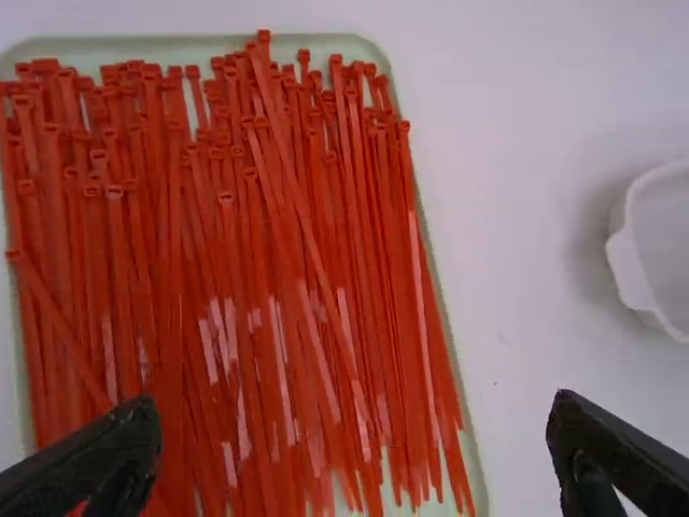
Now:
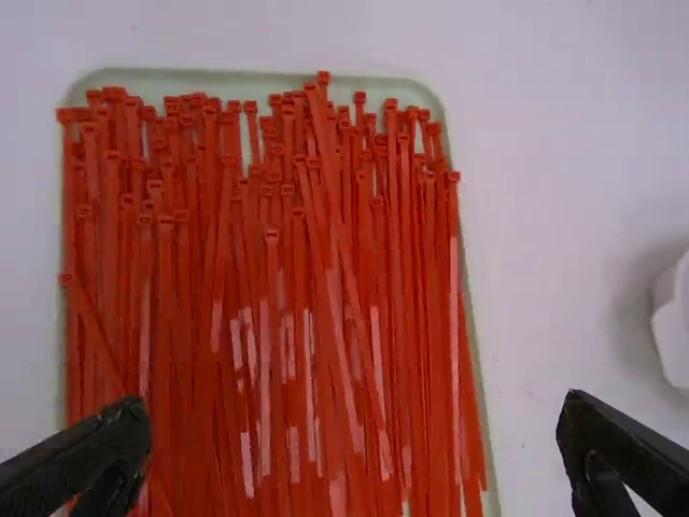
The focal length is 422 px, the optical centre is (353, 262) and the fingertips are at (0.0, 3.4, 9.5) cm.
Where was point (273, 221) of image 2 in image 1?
[226, 184]
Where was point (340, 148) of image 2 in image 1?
[288, 106]
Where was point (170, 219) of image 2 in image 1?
[119, 188]
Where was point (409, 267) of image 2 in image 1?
[367, 219]
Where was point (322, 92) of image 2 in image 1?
[264, 51]
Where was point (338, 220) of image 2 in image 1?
[292, 177]
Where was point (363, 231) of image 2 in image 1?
[318, 186]
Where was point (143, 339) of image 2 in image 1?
[104, 315]
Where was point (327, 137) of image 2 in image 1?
[274, 96]
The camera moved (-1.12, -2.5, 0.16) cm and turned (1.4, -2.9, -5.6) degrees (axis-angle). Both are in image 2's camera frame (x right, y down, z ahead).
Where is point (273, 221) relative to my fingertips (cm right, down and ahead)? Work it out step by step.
Same point in image 1: (226, 184)
Lens distortion: small
With the camera's turn undone = (226, 184) rotated by (-1.4, 2.9, 5.6) degrees = (257, 185)
Disparity in y = 185 − 221 = -36 px
Pixels from centre = 185 − 262 = -77 px
Depth = (focal length × move down − pixels from centre × move ahead) ÷ disparity = (422 × (-2.5) − (-77) × 0.16) ÷ (-36) = (-1055 − (-12.32)) ÷ (-36) = -1042.68 ÷ (-36) = 29.0 cm
Right of the camera = (x − centre x) × depth ÷ focal length = (273 − 353) × 29.0 ÷ 422 = -5.5 cm
Down from the camera = (y − centre y) × depth ÷ focal length = (221 − 262) × 29.0 ÷ 422 = -2.8 cm
From the fingertips = (right, down, depth) − fingertips = (-5.5, -2.8, 29.0) − (0.0, 3.4, 9.5) = (-5.5, -6.2, 19.5) cm
Between the fingers? no
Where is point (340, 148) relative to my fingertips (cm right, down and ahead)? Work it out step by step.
Same point in image 1: (288, 106)
Lens distortion: small
With the camera's turn undone = (288, 106) rotated by (-1.4, 2.9, 5.6) degrees = (325, 114)
Disparity in y = 114 − 148 = -34 px
Pixels from centre = 114 − 262 = -148 px
Depth = (focal length × move down − pixels from centre × move ahead) ÷ disparity = (422 × (-2.5) − (-148) × 0.16) ÷ (-34) = (-1055 − (-23.68)) ÷ (-34) = -1031.32 ÷ (-34) = 30.3 cm
Right of the camera = (x − centre x) × depth ÷ focal length = (340 − 353) × 30.3 ÷ 422 = -0.9 cm
Down from the camera = (y − centre y) × depth ÷ focal length = (148 − 262) × 30.3 ÷ 422 = -8.2 cm
From the fingertips = (right, down, depth) − fingertips = (-0.9, -8.2, 30.3) − (0.0, 3.4, 9.5) = (-0.9, -11.6, 20.8) cm
Between the fingers? no
